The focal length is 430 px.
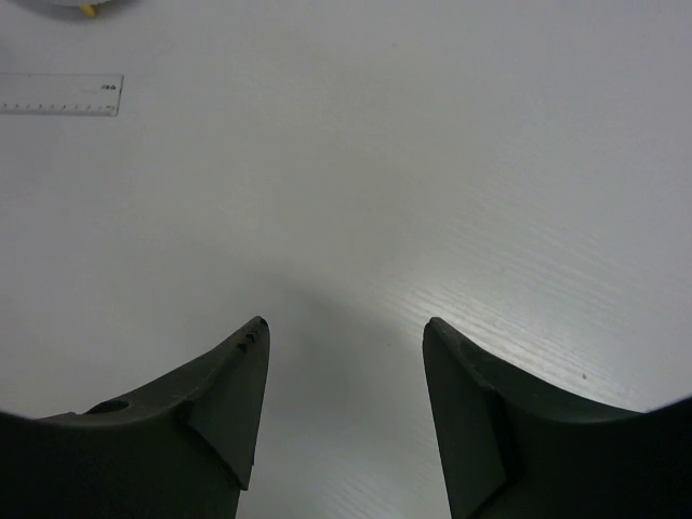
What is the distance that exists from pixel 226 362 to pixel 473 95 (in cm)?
25.7

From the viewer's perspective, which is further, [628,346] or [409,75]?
[409,75]

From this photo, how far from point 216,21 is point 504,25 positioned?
21.0 cm

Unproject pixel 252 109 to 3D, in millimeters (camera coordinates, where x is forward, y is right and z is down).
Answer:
(302, -70, -109)

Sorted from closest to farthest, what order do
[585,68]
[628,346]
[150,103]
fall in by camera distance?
[628,346] < [585,68] < [150,103]

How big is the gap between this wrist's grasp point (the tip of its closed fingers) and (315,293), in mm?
129

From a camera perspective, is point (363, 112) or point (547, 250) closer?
point (547, 250)

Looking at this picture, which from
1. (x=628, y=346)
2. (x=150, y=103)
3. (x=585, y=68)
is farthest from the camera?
(x=150, y=103)

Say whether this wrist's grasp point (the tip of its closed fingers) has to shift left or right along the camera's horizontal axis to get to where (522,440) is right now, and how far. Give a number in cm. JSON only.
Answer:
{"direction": "right", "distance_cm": 2.8}

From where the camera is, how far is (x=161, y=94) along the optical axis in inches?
12.26

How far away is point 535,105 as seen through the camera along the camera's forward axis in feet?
0.923

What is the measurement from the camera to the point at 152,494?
0.063 metres

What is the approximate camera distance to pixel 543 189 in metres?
0.272

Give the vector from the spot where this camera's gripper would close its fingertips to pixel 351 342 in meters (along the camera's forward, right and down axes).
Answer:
(0.120, 0.002, 0.027)

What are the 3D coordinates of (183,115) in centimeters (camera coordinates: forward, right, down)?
(30.7, -12.2, -10.7)

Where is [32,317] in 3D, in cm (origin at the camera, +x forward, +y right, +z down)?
(29.4, -22.2, 3.8)

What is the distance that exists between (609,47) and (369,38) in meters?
0.163

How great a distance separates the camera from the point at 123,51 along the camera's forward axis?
1.054 ft

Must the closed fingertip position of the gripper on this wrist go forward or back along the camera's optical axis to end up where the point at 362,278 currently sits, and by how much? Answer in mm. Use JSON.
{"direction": "forward", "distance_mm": 126}

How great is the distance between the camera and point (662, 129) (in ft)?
0.888

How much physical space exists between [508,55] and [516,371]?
10.43 inches

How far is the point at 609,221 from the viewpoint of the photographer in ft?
0.868

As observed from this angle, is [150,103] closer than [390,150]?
No

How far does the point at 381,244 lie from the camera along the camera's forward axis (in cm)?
27.7

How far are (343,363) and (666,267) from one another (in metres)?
0.207

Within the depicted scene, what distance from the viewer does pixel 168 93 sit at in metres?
0.311

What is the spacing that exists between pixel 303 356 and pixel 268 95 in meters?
0.184
